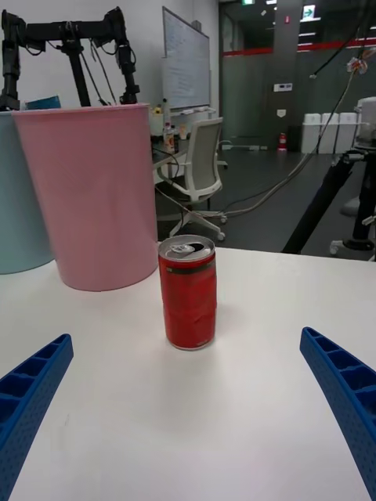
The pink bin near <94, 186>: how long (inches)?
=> 8.6 in
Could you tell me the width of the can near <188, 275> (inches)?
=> 1.9 in
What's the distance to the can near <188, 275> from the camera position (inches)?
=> 10.3 in
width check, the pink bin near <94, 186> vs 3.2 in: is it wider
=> yes
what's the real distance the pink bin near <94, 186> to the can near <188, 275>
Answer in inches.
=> 6.4 in
